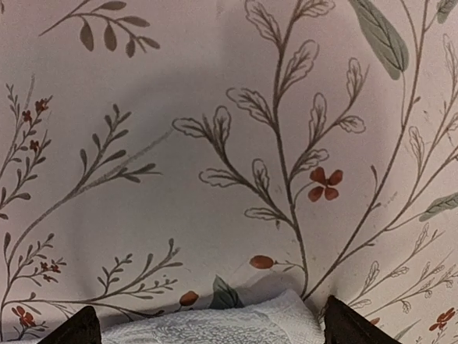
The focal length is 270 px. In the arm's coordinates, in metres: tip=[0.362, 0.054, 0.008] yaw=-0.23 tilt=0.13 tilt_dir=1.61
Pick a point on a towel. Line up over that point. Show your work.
Towel: pixel (275, 338)
Going straight down, the gripper lands at: (213, 322)
Offset right in the image ≈ 0.025 m
Offset up in the image ≈ -0.011 m
Image right, in the arm's axes = (cos(yaw), sin(yaw)) = (cos(-0.23), sin(-0.23)) = (0.974, -0.228)
Image up, in the arm's axes = (-sin(yaw), cos(yaw)) = (0.228, 0.974)
Move = offset right × image right + offset up × image up = 0.025 × (0.974, -0.228) + (-0.011) × (0.228, 0.974) = (0.022, -0.016) m
Target = tip + move = (0.362, 0.054) + (0.022, -0.016) = (0.384, 0.038) m
Length of the move = √(0.022² + (-0.016)²) = 0.027 m
Lined up before moving (within 0.02 m)? 0.027 ≥ 0.02, so no
